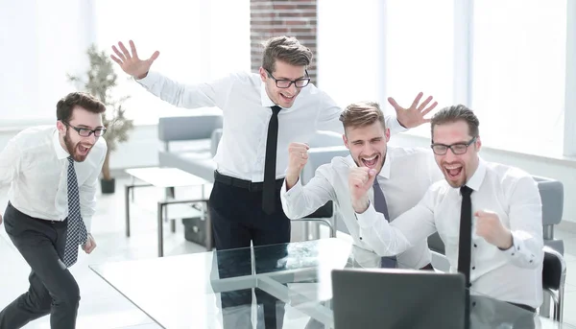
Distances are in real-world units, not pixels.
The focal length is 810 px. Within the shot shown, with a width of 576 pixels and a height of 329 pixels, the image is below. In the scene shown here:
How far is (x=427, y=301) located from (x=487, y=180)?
1142mm

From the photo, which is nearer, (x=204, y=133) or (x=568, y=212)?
(x=568, y=212)

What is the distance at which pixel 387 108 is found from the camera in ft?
29.3

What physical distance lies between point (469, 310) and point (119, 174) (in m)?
7.54

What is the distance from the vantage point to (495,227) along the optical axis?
7.44 ft

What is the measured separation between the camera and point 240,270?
2939 mm

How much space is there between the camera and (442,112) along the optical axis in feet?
8.93

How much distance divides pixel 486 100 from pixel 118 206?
3586 mm

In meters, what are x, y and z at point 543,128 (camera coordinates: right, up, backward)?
(2.14, 0.31, -6.82)

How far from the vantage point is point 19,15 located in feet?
28.5

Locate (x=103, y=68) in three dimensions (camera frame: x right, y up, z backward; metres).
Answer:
(-1.86, 0.96, -8.19)

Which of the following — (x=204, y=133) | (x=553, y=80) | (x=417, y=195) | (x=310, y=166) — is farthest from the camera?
(x=204, y=133)

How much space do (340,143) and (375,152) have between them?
12.3 feet

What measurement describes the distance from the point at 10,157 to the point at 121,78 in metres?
5.91

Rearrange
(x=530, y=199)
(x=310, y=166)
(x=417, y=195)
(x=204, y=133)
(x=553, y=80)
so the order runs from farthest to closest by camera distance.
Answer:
(x=204, y=133) → (x=553, y=80) → (x=310, y=166) → (x=417, y=195) → (x=530, y=199)

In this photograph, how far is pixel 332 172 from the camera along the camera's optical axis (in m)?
3.17

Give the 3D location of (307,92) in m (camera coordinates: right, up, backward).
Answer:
(0.09, 0.32, -3.62)

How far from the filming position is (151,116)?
31.4 feet

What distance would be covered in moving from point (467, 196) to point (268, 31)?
6992 millimetres

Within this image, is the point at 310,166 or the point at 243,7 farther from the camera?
the point at 243,7

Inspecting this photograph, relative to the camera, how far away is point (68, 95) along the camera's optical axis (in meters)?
3.30

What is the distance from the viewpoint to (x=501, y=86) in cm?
725

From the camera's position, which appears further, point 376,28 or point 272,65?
point 376,28
